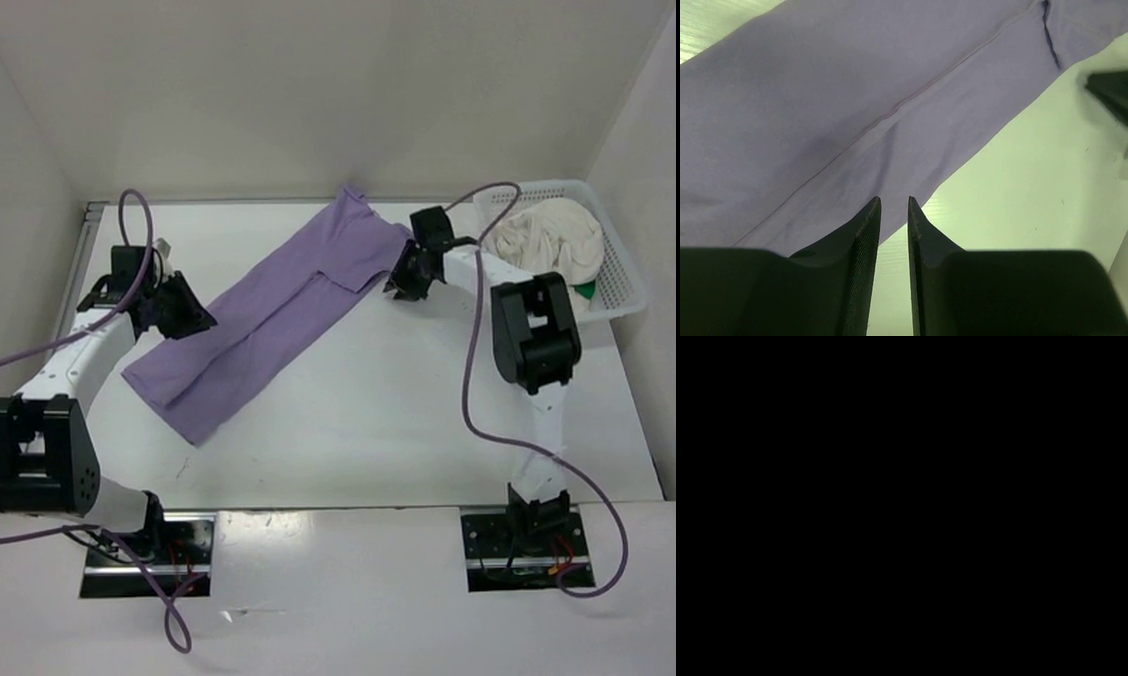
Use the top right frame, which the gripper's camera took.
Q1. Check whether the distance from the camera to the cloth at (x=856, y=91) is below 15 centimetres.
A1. No

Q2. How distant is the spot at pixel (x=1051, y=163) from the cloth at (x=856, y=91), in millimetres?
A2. About 329 millimetres

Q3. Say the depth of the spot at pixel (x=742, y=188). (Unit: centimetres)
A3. About 21.1 centimetres

